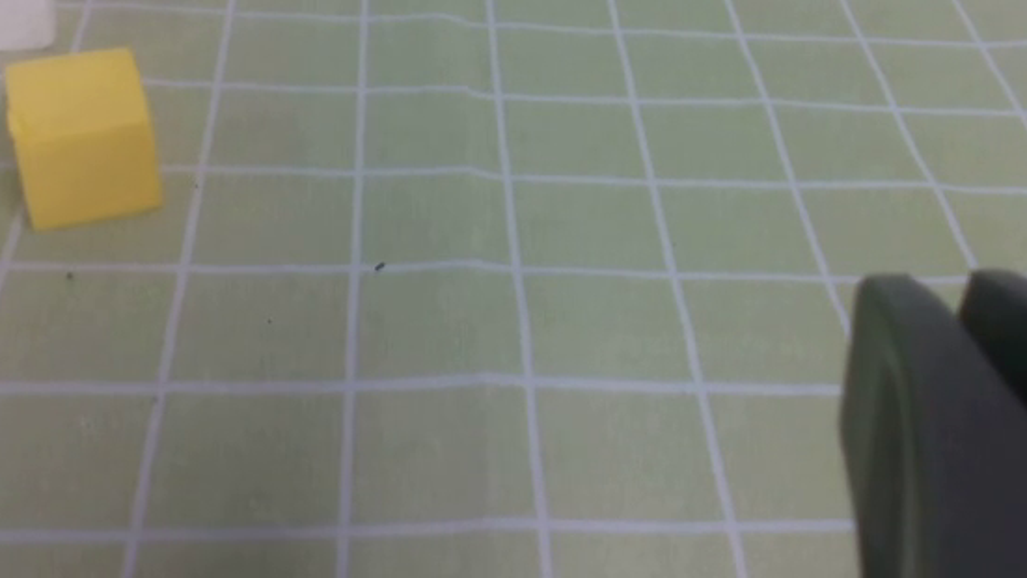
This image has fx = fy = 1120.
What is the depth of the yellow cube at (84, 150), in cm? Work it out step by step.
Physical size ≈ 4.9 cm
Endpoints: (66, 55), (99, 221)
Size in pixels = √((99 - 66)² + (221 - 55)²) = 169 px
Depth = focal length × physical size / size in pixels = 1120 × 4.9 / 169 = 32.5 cm
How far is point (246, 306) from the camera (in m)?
0.316
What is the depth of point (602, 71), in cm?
41.8
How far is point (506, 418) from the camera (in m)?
0.301
